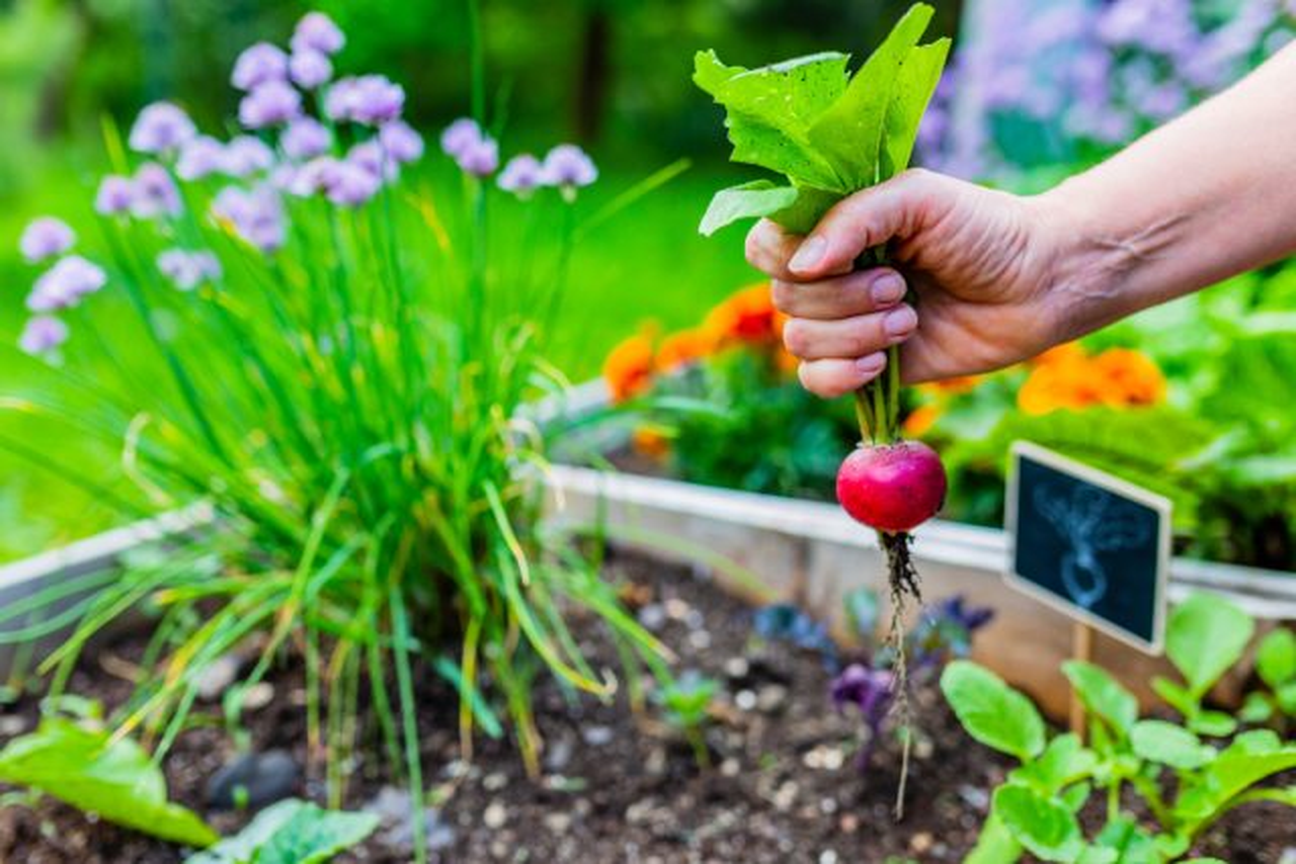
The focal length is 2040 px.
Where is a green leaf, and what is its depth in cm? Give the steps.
Pixel: (778, 112)
Edge pixels: (701, 51), (853, 189)
Size in pixels = √((853 − 701)² + (189 − 51)²) = 205 px
Actual size ≈ 6.2 cm
Depth = focal length × actual size / size in pixels = 2040 × 6.2 / 205 = 61.7 cm
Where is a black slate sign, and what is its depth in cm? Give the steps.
Pixel: (1088, 545)
Edge pixels: (1013, 446), (1163, 634)
Size in pixels = √((1163 − 1013)² + (634 − 446)²) = 241 px
Actual size ≈ 10.8 cm
Depth = focal length × actual size / size in pixels = 2040 × 10.8 / 241 = 91.4 cm
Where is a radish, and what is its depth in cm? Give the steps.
Pixel: (892, 486)
Edge pixels: (837, 488), (944, 482)
Size in pixels = √((944 − 837)² + (488 − 482)²) = 107 px
Actual size ≈ 3.6 cm
Depth = focal length × actual size / size in pixels = 2040 × 3.6 / 107 = 68.6 cm
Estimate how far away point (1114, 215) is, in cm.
77.4
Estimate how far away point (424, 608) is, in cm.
100.7
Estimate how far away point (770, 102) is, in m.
0.613
